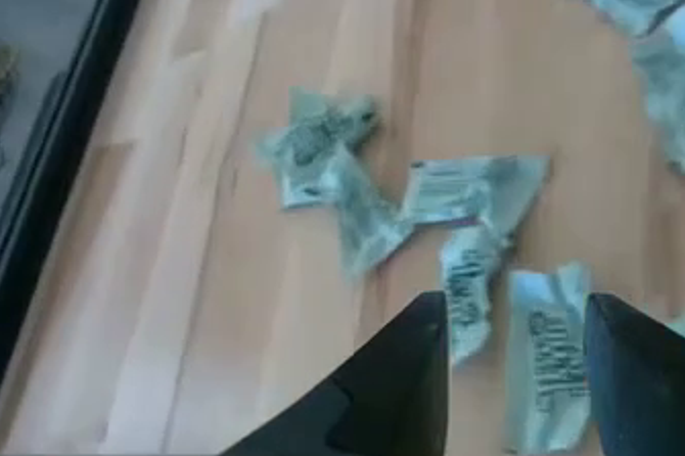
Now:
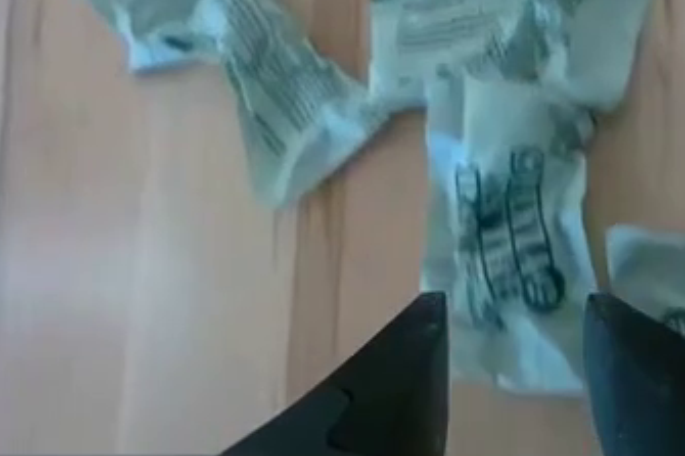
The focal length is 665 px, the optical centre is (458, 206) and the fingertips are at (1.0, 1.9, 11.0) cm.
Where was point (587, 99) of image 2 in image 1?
[499, 229]
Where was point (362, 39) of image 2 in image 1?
[405, 188]
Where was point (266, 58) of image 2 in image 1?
[355, 200]
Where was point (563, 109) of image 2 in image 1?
[490, 232]
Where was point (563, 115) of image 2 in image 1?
[490, 235]
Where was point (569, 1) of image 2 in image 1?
[499, 182]
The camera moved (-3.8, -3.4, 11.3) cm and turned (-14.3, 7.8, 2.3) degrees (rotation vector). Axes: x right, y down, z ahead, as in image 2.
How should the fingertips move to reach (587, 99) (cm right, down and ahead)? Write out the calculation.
In image 1: (499, 229)
Lens distortion: small
Without the rotation = (499, 229) rotated by (14.3, -7.8, -2.3) degrees = (405, 61)
Parallax in x = 405 - 587 = -182 px
Pixels from centre = 405 - 458 = -53 px
Depth = (focal length * move right - pixels from centre * move ahead) / parallax = (665 * (-3.8) - (-53) * 11.3) / (-182) = (-2527 - (-598.9)) / (-182) = -1928.1 / (-182) = 10.6 cm
Right of the camera = (x - centre x) * depth / focal length = (587 - 458) * 10.6 / 665 = 2.1 cm
Down from the camera = (y - centre y) * depth / focal length = (99 - 206) * 10.6 / 665 = -1.7 cm
Offset = (right, down, depth) - fingertips = (2.1, -1.7, 10.6) - (1.0, 1.9, 11.0) = (1.1, -3.6, -0.4) cm
If I closed now, would that point be between the fingertips? no
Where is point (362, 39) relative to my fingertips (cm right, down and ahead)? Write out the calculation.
In image 1: (405, 188)
Lens distortion: small
Without the rotation = (405, 188) rotated by (14.3, -7.8, -2.3) degrees = (304, 19)
Parallax in x = 304 - 362 = -58 px
Pixels from centre = 304 - 458 = -154 px
Depth = (focal length * move right - pixels from centre * move ahead) / parallax = (665 * (-3.8) - (-154) * 11.3) / (-58) = (-2527 - (-1740.2)) / (-58) = -786.8 / (-58) = 13.6 cm
Right of the camera = (x - centre x) * depth / focal length = (362 - 458) * 13.6 / 665 = -2.0 cm
Down from the camera = (y - centre y) * depth / focal length = (39 - 206) * 13.6 / 665 = -3.4 cm
Offset = (right, down, depth) - fingertips = (-2.0, -3.4, 13.6) - (1.0, 1.9, 11.0) = (-3.0, -5.3, 2.6) cm
If I closed now, would that point be between the fingertips? no
